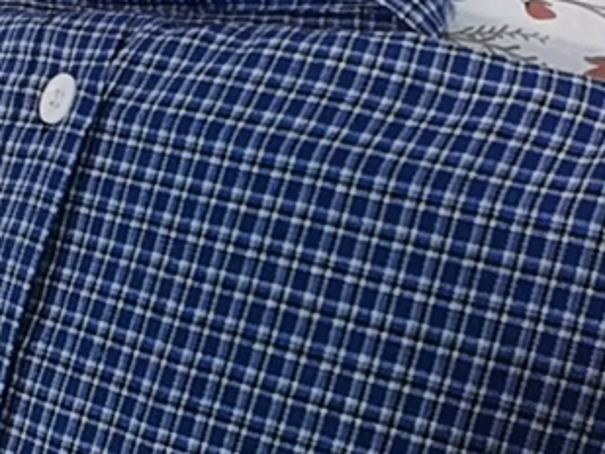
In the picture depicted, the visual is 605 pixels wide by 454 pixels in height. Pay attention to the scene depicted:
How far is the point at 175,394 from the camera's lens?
133mm

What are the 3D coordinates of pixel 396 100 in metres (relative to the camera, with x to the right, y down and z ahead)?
(0.019, -0.026, 0.136)

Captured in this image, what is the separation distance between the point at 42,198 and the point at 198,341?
2.06 inches

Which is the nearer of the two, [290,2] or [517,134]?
[517,134]

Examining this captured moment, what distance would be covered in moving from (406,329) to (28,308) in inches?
3.42

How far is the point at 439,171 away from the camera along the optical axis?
0.424ft

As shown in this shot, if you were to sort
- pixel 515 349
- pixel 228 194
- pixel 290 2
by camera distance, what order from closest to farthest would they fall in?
pixel 515 349 < pixel 228 194 < pixel 290 2

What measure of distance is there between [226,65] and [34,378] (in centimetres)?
8.2

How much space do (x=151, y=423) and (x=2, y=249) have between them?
57 mm

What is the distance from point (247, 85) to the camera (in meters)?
0.143

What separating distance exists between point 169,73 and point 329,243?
0.056 meters

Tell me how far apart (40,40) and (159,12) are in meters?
0.038

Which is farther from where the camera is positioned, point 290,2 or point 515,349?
point 290,2

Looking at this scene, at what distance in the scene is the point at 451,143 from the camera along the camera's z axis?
131mm

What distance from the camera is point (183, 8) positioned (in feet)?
0.599

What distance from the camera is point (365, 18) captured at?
0.516 feet

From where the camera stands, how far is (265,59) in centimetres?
14.3

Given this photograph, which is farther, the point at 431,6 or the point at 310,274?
the point at 431,6

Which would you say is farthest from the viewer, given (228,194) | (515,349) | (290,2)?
(290,2)

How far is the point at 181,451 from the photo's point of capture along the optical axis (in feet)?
0.425

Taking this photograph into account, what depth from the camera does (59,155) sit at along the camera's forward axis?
151 mm

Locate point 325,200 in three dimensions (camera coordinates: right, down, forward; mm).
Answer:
(5, -5, 135)

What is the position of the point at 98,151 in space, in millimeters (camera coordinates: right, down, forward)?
(-47, -18, 151)
